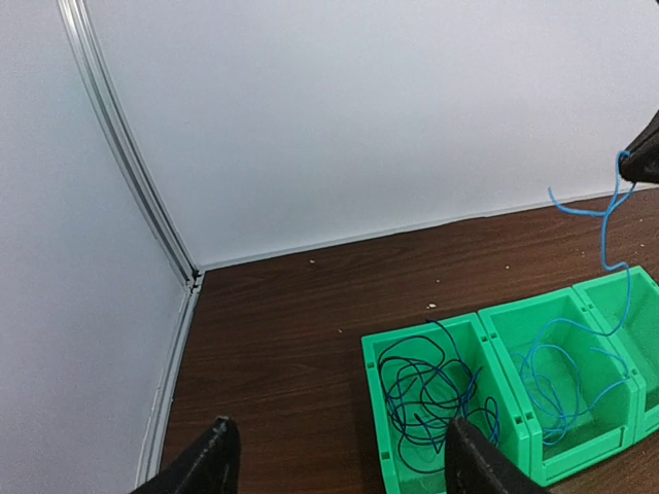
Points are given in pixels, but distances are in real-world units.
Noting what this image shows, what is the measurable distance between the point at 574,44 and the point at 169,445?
0.846 m

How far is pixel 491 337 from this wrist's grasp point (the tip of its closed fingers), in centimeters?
26.1

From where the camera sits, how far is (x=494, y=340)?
300mm

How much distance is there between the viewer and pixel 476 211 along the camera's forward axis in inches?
23.66

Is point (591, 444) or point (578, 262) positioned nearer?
point (591, 444)

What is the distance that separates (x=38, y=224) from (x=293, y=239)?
42.2cm

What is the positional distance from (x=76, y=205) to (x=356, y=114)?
416 millimetres

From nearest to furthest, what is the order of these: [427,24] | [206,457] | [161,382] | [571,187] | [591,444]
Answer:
[206,457] < [591,444] < [427,24] < [161,382] < [571,187]

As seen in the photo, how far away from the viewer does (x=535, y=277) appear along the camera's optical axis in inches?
17.70

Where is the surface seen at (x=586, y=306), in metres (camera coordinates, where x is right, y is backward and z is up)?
(0.262, -0.300, -0.052)

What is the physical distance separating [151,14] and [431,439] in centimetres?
64.1

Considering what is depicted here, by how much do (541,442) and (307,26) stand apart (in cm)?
54.3

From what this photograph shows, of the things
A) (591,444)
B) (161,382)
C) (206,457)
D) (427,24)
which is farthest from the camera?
(161,382)

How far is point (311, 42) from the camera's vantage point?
420 mm

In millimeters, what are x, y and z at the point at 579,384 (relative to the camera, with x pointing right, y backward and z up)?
(268, -305, -142)

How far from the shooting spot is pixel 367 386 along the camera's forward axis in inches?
14.86

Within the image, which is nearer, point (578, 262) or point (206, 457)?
point (206, 457)

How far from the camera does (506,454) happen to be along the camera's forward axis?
0.808 feet

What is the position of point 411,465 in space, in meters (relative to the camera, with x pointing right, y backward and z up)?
(0.071, -0.293, -0.204)

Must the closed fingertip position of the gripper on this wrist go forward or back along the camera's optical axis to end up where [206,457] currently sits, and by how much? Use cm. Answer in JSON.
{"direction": "back", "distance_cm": 2.4}

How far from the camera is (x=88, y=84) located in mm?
376

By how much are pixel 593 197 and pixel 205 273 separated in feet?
2.569

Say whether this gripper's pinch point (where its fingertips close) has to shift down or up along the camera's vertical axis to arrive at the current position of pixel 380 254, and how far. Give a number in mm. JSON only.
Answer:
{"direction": "up", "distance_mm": 57}

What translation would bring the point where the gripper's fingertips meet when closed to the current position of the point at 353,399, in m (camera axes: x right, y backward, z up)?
(0.016, -0.273, -0.106)

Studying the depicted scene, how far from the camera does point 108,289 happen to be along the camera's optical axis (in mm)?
399

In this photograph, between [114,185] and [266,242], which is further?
[266,242]

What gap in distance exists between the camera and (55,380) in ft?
0.875
